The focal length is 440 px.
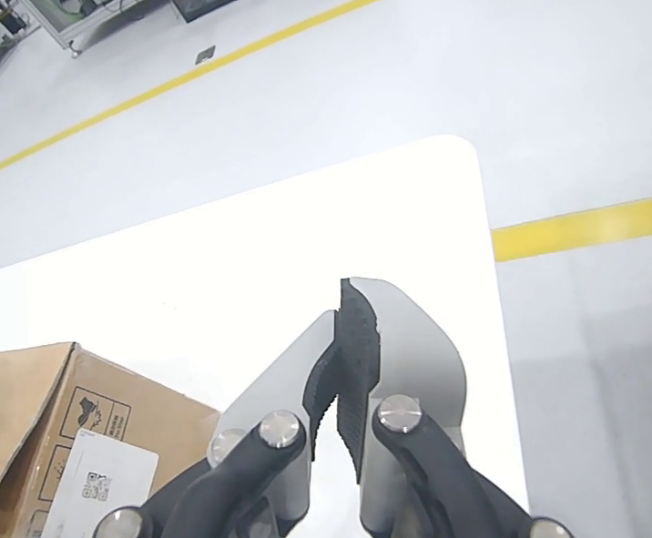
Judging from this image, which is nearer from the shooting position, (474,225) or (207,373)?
(474,225)

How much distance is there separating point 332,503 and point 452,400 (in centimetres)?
27.4

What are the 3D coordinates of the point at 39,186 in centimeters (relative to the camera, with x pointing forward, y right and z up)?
(243.6, -155.3, 44.5)

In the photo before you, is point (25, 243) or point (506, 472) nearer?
point (506, 472)

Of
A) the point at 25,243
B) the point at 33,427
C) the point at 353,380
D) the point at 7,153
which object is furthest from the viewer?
the point at 7,153

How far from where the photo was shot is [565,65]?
1.30 m

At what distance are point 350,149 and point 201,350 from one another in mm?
1164

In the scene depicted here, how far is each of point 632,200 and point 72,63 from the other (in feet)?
12.19

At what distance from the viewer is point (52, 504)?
251 mm

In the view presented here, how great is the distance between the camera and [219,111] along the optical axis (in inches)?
78.99

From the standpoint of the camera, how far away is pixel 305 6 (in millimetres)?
2194

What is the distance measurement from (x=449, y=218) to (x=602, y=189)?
2.785 ft

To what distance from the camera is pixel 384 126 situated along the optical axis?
1.49 m

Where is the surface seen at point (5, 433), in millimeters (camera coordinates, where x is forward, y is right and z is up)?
(261, -197, -100)

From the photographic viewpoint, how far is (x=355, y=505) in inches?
12.22

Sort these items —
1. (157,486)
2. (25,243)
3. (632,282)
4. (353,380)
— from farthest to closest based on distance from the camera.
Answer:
1. (25,243)
2. (632,282)
3. (157,486)
4. (353,380)

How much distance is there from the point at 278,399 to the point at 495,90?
1.49 m

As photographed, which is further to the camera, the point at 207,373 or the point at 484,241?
the point at 207,373

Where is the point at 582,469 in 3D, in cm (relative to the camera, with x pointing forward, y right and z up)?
(74.6, 47.5, -37.2)

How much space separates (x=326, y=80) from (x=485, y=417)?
66.86 inches

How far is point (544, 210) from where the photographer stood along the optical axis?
1074 mm

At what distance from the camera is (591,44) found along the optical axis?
4.260ft

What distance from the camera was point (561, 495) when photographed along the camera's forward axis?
737 millimetres
